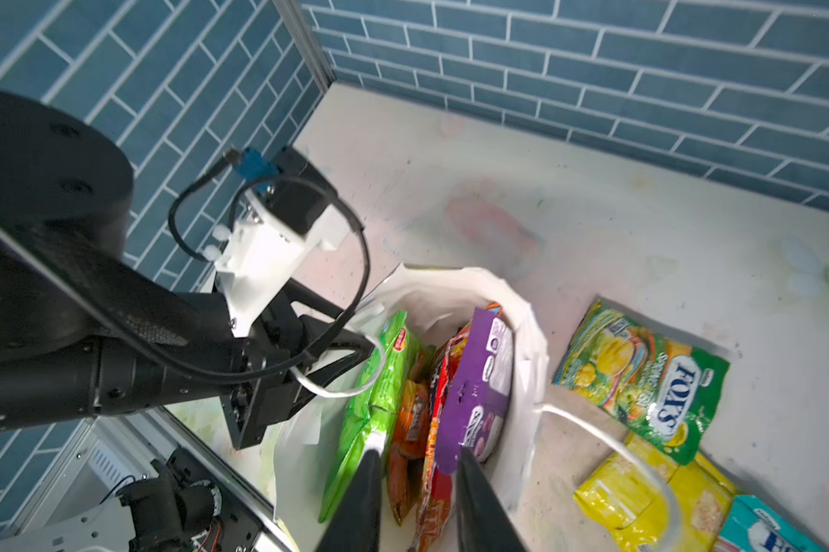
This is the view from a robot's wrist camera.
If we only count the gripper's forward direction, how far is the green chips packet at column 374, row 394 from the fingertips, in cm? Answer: 15.9 cm.
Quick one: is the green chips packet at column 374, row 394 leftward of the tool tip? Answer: Yes.
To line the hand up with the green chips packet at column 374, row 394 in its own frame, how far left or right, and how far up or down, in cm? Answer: 3.5 cm to the left, 13.4 cm down.
